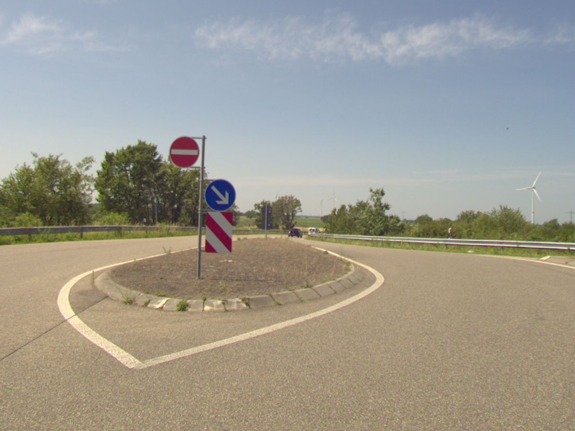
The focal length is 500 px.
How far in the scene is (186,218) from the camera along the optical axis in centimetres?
5472

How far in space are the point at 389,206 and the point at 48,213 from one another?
3125 cm

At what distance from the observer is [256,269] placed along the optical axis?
35.9 feet

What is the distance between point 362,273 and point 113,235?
21.9 metres

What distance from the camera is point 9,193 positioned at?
28.9 metres

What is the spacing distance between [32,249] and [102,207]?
1135 inches

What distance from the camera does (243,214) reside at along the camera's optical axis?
370 inches

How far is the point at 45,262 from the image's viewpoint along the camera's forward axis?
43.8 feet

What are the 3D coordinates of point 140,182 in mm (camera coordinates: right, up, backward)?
(-12863, 2741, -43125)

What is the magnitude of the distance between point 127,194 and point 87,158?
729cm

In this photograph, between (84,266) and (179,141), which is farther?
(84,266)

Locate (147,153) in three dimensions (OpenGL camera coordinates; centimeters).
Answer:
(-1271, 547, -4454)

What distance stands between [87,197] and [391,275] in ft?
93.3

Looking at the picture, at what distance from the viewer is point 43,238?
22.1 meters

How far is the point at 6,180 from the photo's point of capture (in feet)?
96.3

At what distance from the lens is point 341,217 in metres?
65.9

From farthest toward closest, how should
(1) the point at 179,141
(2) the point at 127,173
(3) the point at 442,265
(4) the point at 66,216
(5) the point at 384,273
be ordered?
(2) the point at 127,173
(4) the point at 66,216
(3) the point at 442,265
(5) the point at 384,273
(1) the point at 179,141

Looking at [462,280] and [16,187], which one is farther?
[16,187]

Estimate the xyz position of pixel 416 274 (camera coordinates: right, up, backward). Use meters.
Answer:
(2.94, -1.31, -11.86)

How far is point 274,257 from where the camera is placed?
1355cm

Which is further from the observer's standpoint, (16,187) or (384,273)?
(16,187)

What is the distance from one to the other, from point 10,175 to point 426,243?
84.9 feet

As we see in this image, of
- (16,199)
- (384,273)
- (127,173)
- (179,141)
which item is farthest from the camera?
(127,173)
